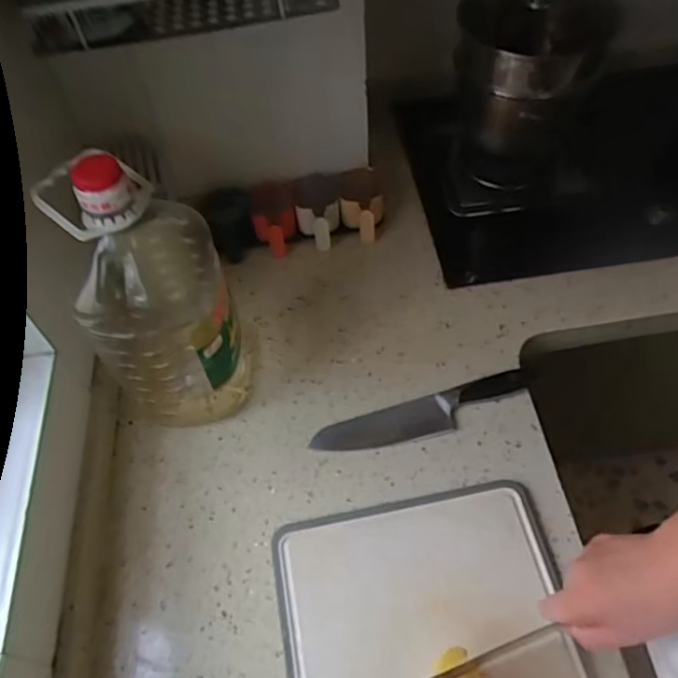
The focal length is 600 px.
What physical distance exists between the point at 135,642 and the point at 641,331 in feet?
2.42

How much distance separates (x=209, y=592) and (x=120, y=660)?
0.348 ft

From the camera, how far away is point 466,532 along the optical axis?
645 millimetres

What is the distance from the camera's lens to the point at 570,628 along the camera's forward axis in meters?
0.52

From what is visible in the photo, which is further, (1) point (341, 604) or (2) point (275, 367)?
(2) point (275, 367)

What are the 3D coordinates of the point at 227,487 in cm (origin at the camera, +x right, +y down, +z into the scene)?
(-13.1, 17.6, 70.8)

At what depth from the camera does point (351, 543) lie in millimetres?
644

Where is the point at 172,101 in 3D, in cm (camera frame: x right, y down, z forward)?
(-21.7, -31.0, 78.3)

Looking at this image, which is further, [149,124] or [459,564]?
[149,124]

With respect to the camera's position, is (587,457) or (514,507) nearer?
(514,507)

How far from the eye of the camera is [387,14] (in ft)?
3.73

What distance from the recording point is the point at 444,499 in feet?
2.22

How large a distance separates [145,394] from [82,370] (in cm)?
8.8

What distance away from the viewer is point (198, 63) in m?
0.72

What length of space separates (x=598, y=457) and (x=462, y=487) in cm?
86.4

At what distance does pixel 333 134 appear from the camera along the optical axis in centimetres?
86.3

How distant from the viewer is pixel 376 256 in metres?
0.90

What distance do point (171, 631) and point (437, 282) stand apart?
55.4cm

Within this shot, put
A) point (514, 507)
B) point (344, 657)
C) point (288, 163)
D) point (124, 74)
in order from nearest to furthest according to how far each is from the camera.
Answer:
1. point (344, 657)
2. point (514, 507)
3. point (124, 74)
4. point (288, 163)

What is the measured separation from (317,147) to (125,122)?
26.7 cm

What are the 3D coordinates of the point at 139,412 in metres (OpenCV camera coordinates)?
(-0.256, 0.094, 0.770)

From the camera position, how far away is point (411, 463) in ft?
2.34

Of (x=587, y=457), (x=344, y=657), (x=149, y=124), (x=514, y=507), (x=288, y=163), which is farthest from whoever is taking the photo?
(x=587, y=457)
